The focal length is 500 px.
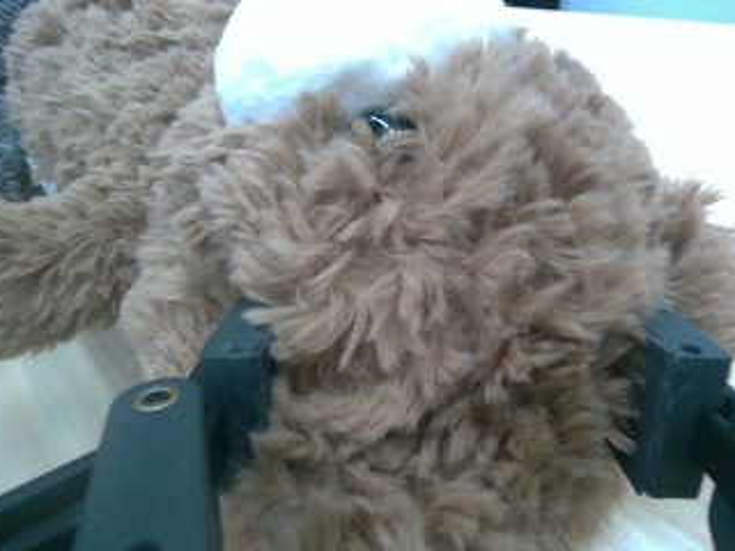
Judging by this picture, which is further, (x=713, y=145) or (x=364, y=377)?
(x=713, y=145)

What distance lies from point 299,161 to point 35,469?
0.476ft

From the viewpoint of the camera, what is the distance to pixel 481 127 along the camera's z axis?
79mm

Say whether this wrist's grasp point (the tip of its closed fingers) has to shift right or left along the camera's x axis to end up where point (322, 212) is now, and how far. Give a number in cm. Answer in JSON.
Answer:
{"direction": "left", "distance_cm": 2.2}

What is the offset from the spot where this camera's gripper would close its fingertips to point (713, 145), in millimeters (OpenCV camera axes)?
(153, -72, 121)

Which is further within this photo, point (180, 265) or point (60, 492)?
point (180, 265)

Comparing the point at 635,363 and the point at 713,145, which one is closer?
the point at 635,363

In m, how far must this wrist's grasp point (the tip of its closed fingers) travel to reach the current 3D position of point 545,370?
0.042

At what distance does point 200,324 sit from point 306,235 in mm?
28

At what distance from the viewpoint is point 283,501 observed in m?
0.073

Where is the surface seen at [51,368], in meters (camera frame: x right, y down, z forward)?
(-0.119, 0.035, 0.194)

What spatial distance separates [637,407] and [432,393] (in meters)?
0.032

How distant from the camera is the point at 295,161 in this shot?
0.266 feet

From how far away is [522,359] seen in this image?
70 millimetres

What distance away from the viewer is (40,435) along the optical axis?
171 millimetres

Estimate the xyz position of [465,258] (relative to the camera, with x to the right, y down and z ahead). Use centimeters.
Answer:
(1.4, -0.2, 7.2)

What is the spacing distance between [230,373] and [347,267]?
22mm

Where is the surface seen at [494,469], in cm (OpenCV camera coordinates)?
(1.9, 2.9, 7.2)

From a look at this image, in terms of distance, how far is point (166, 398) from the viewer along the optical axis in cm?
6.6

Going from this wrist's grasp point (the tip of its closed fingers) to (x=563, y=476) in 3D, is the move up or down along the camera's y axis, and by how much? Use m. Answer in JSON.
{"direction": "down", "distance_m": 0.023}

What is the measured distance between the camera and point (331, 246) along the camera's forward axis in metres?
0.074

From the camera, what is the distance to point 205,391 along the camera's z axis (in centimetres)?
7.1

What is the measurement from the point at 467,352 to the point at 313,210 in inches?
1.24

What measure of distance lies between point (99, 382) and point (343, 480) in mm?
146

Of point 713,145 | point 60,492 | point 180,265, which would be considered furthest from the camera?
point 713,145

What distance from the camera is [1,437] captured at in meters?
0.172

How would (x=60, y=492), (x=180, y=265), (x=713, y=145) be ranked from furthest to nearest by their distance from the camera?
(x=713, y=145), (x=180, y=265), (x=60, y=492)
